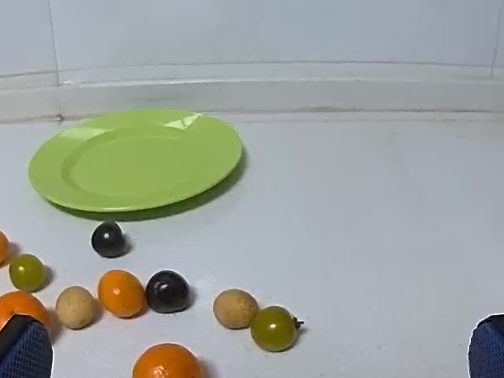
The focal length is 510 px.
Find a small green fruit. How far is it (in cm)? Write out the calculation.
Location: (274, 327)
Opposite edges: (254, 313), (293, 345)
Span in pixels = √((293 - 254)² + (345 - 313)²) = 50 px
Actual span ≈ 3.1 cm
Depth = focal length · actual span / span in pixels = 510 · 3.1 / 50 = 31.6 cm
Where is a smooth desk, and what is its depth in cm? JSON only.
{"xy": [419, 260], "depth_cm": 38.3}
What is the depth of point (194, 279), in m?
0.366
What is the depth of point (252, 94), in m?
0.637
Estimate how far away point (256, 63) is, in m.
0.633
